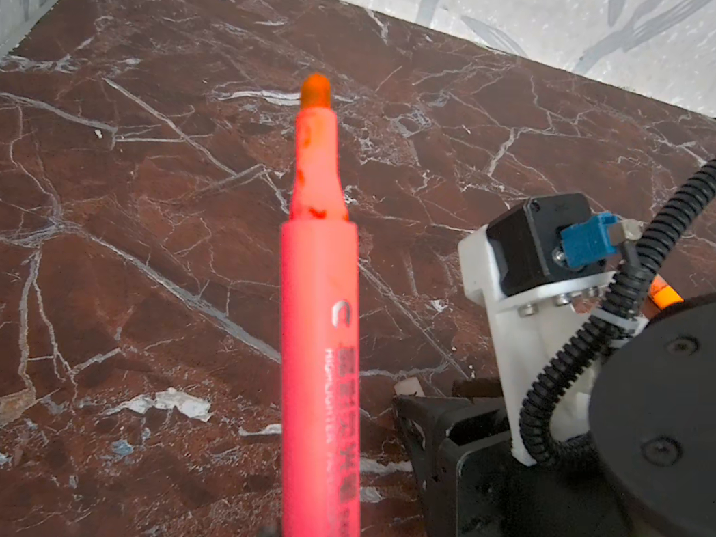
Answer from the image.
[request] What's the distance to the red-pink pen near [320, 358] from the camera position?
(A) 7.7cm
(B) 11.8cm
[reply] (A)
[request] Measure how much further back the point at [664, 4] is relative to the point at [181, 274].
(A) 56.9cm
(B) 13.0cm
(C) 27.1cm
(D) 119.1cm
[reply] (C)
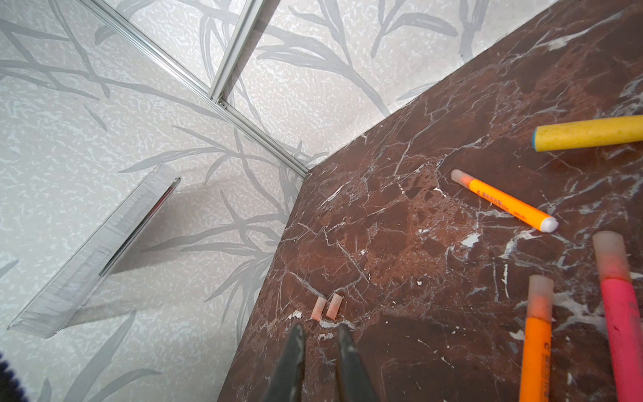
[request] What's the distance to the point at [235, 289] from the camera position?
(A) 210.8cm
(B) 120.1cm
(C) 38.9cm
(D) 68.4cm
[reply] (D)
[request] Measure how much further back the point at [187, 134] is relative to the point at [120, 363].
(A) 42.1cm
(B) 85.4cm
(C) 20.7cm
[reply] (C)
